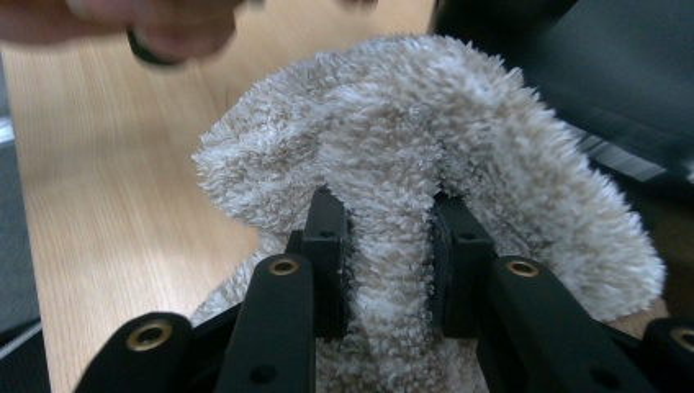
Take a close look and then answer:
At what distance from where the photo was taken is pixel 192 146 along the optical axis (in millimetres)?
205

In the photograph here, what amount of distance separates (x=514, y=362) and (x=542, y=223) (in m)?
0.04

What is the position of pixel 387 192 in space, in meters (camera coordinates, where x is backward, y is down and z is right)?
(-0.093, -0.001, 0.011)

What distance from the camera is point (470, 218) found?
85 mm

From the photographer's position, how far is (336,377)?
0.279 ft

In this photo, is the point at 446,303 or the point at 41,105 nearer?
the point at 446,303

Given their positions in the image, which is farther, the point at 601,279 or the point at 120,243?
the point at 120,243

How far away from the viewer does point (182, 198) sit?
18.7 centimetres

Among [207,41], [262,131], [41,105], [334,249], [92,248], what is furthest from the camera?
[41,105]

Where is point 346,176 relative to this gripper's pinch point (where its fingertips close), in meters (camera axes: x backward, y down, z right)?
(0.016, -0.014, -0.009)

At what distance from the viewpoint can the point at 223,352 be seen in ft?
0.22

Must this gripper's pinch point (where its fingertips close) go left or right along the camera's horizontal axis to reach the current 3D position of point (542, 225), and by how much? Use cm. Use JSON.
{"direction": "right", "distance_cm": 4.3}

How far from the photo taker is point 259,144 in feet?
0.33

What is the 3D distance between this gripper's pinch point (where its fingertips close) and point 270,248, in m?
0.04

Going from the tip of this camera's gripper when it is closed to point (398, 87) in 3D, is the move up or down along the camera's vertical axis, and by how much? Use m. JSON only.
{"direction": "up", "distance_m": 0.037}

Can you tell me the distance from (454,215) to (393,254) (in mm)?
18

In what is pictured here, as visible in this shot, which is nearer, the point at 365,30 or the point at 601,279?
the point at 601,279

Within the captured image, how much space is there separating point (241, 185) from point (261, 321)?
0.194ft

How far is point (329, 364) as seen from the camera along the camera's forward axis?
0.09m

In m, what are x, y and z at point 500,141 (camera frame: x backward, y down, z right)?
(-0.091, -0.014, 0.040)

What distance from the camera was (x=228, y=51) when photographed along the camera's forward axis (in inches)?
9.70

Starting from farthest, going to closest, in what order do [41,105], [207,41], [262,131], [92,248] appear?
1. [41,105]
2. [92,248]
3. [207,41]
4. [262,131]

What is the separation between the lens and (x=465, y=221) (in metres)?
0.08

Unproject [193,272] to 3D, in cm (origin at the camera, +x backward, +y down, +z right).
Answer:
(-16.8, 3.6, -7.2)

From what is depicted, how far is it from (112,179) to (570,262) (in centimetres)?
21.2

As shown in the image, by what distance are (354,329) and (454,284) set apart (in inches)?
1.03

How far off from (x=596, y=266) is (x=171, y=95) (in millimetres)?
234
